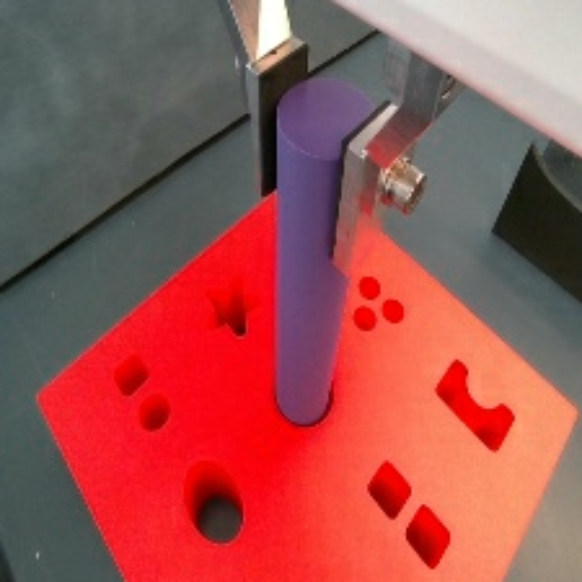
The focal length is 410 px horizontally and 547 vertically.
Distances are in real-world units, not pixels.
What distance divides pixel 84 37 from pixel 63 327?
19.1cm

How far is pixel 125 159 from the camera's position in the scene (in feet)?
1.24

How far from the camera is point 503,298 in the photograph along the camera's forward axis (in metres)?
0.34

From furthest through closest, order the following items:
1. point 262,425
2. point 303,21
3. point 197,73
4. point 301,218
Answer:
point 303,21
point 197,73
point 262,425
point 301,218

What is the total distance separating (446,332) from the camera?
26.0cm

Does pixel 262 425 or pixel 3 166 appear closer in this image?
pixel 262 425

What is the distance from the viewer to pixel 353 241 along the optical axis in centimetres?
12.9

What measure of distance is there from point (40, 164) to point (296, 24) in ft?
0.94

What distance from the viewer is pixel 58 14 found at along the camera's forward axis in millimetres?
339

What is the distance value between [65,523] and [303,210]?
0.22m

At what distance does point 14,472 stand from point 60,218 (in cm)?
16.4

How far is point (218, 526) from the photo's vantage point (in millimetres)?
249

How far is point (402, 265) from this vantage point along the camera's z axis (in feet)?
0.94

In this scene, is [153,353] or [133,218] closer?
[153,353]

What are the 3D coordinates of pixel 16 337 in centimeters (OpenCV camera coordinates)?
(-21.4, 2.7, 31.1)

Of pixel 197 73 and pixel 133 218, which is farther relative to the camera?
pixel 197 73

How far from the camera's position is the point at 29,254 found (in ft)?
1.11

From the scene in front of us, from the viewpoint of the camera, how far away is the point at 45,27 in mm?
334

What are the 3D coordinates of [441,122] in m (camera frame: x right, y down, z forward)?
(0.167, -0.140, 0.449)

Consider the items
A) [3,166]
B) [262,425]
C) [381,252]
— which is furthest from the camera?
[3,166]

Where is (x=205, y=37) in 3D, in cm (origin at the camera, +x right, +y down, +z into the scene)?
(-8.7, -19.3, 40.8)

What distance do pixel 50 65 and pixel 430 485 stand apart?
376mm

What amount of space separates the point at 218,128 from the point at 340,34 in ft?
0.62
